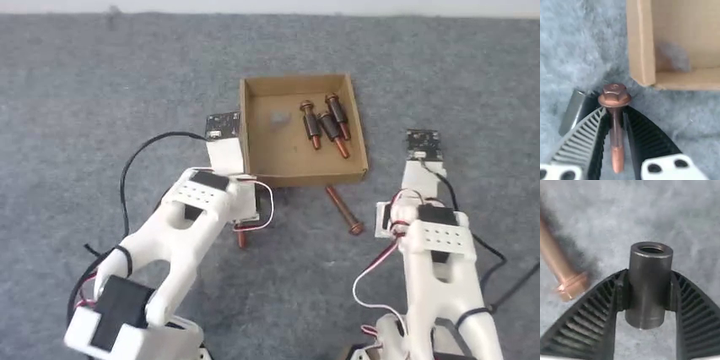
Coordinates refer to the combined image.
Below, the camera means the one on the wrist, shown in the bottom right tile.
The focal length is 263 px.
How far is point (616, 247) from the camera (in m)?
0.15
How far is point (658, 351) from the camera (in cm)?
15.2
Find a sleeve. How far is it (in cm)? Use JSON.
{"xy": [650, 265], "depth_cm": 11.5}
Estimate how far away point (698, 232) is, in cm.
14.6
